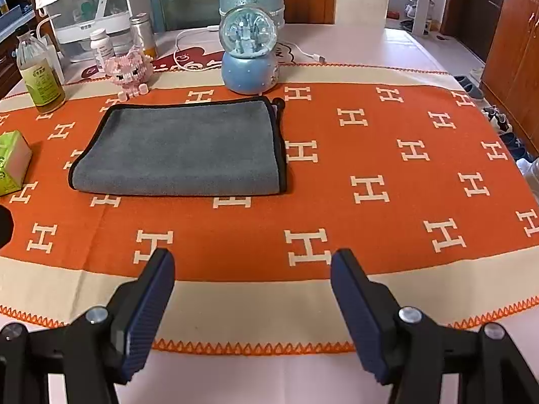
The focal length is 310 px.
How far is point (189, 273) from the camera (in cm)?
31.4
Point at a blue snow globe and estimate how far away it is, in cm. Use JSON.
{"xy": [246, 31], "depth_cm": 47.1}
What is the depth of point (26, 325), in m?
0.261
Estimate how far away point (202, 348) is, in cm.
25.8
